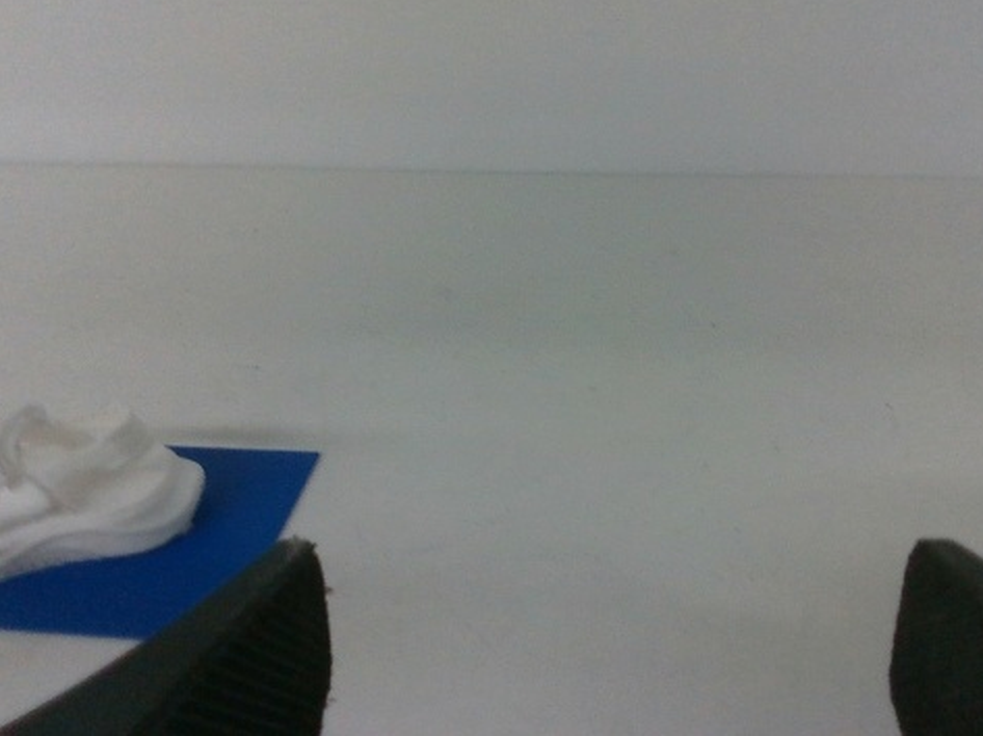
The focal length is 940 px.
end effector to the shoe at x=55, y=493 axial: 211 millimeters
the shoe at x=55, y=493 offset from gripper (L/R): 195 millimeters left
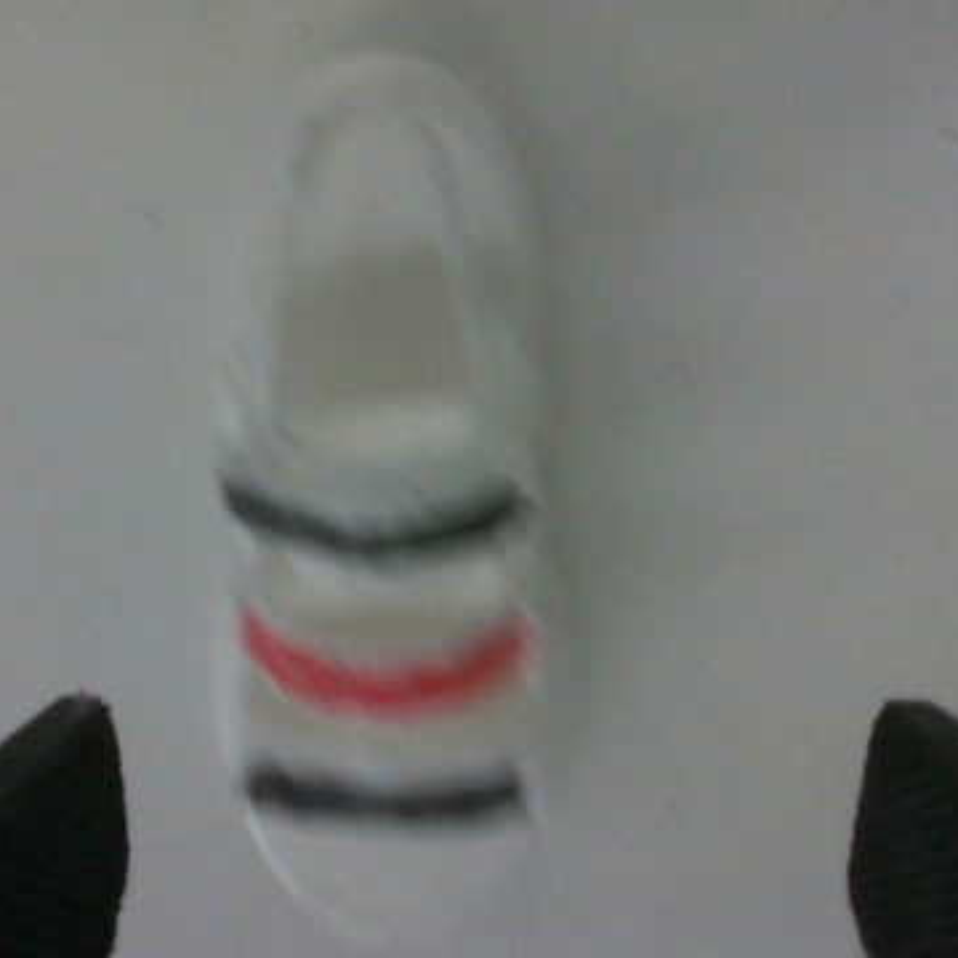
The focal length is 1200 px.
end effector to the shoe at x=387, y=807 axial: 57 millimeters
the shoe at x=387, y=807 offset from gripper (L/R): 11 millimeters left
